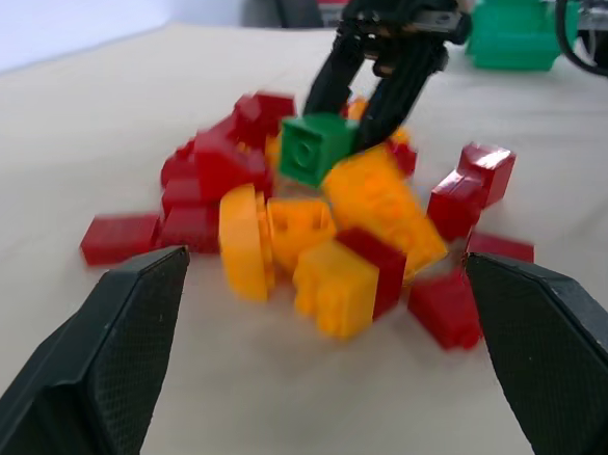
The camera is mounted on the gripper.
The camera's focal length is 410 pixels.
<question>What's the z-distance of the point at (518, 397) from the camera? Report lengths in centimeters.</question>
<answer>around 7.8 cm</answer>
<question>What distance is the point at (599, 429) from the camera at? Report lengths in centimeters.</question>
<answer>around 5.9 cm</answer>
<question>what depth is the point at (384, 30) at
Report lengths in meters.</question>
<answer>around 0.218 m</answer>
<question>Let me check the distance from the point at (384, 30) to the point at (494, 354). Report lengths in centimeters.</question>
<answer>around 18.5 cm</answer>
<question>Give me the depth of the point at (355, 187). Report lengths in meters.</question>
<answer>around 0.206 m</answer>
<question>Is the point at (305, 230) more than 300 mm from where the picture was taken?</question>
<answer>no</answer>
